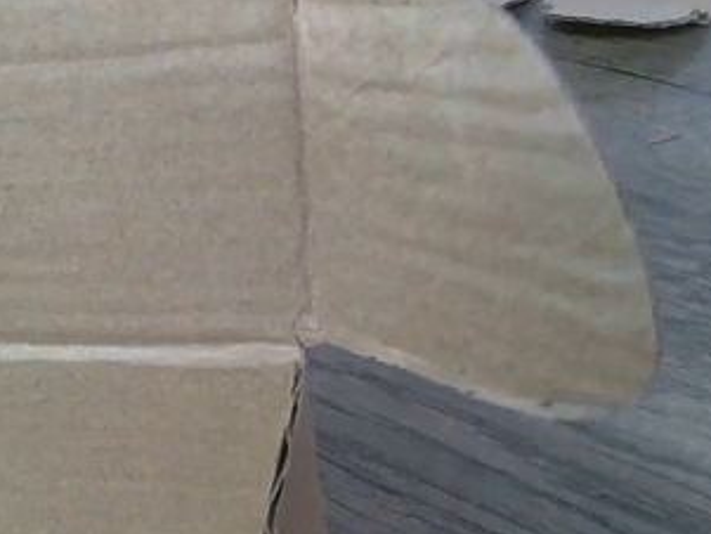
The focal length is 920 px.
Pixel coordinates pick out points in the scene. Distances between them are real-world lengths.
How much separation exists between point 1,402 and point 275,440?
1.50 inches

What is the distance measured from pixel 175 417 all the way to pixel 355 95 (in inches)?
1.95

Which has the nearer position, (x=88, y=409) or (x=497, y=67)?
(x=497, y=67)

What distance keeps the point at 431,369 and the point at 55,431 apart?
54mm

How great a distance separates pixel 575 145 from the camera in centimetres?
8.0

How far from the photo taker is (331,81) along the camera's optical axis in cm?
8.8

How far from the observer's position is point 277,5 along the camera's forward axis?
0.087m

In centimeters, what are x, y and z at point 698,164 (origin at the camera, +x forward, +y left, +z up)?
(24.9, -8.8, 2.6)

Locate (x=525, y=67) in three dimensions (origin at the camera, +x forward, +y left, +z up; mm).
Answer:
(79, -14, 17)

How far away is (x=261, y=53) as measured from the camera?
0.090 meters

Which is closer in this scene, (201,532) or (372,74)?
(372,74)

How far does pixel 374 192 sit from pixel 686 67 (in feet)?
0.676

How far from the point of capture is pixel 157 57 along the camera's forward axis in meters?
0.092

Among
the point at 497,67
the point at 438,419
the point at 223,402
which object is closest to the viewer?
the point at 497,67

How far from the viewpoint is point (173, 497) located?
0.121 metres

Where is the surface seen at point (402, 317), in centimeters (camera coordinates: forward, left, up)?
(9.6, -0.5, -0.5)

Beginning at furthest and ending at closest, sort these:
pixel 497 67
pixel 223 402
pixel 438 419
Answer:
1. pixel 438 419
2. pixel 223 402
3. pixel 497 67

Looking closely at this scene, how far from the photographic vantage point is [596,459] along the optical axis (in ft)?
0.673

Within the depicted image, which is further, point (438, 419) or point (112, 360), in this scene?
point (438, 419)

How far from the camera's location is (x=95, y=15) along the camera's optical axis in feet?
0.296

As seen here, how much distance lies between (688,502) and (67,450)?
0.439 feet

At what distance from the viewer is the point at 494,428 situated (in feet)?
0.697
